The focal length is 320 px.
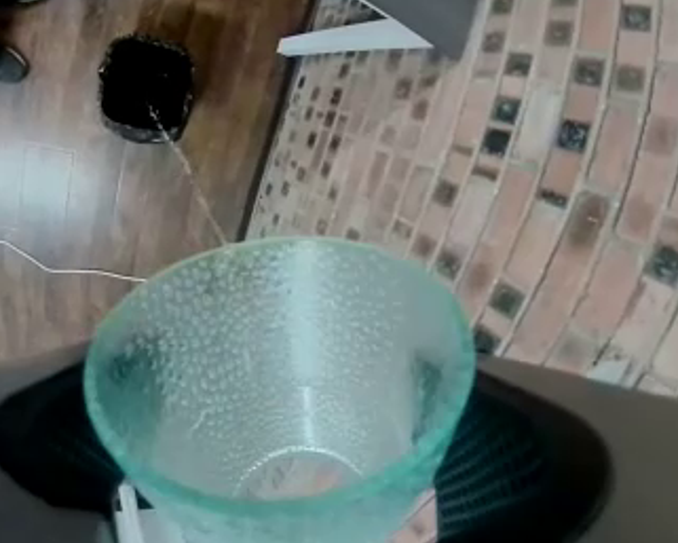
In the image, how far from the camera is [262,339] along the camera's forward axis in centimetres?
10.6

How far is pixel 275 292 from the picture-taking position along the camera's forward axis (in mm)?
102

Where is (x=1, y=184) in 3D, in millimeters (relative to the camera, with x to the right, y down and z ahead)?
(-1156, -222, 701)

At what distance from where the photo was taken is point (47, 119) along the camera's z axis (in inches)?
27.00

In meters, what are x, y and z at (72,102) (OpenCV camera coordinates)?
(-0.856, -0.505, 0.701)

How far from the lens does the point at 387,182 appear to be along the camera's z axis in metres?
0.666

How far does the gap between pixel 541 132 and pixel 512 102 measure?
0.074 meters

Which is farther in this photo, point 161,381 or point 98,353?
point 161,381

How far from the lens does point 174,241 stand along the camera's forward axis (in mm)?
1144

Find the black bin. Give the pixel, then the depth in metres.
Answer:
(146, 85), 0.733 metres

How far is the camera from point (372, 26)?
60.5cm

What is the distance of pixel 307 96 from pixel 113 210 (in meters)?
0.813

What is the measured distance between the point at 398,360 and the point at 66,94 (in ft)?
3.924

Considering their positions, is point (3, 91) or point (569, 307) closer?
point (569, 307)

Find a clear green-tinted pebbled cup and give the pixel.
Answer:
[279, 423]

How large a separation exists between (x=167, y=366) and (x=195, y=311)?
1.9cm

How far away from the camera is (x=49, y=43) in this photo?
1.843 ft

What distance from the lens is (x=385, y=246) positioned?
674 millimetres

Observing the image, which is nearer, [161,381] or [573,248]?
[161,381]
